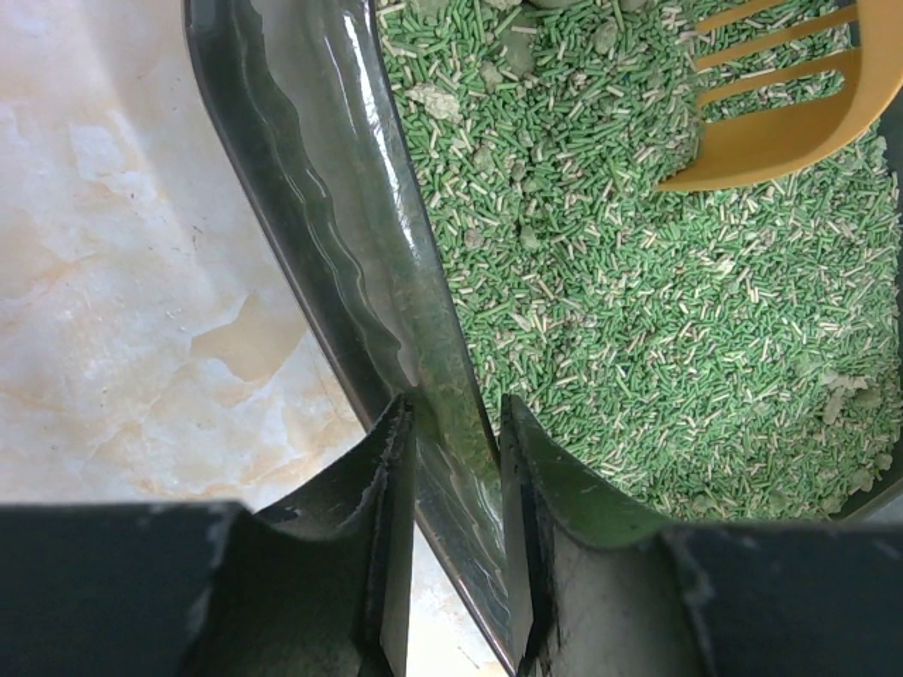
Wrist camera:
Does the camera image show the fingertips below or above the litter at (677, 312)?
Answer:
Below.
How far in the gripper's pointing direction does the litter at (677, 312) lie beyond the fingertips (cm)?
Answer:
Roughly 7.5 cm.
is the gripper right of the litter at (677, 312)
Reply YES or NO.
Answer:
NO
